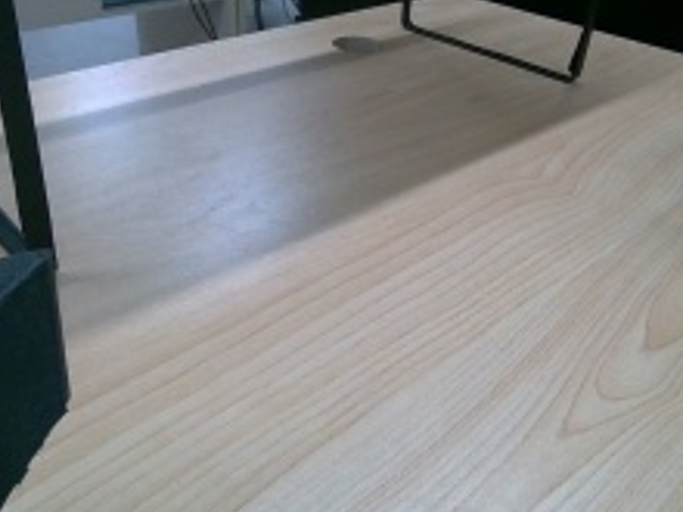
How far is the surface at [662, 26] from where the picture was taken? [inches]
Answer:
About 42.7 in.
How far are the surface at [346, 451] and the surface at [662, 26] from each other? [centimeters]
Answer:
Roughly 105.7 cm in a straight line.
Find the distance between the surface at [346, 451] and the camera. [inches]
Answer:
10.9 in or so.
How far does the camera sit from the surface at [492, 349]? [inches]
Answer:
13.2 in, roughly.
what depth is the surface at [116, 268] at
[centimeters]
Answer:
Maybe 37.4 cm.
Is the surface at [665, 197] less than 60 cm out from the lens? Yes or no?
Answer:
yes
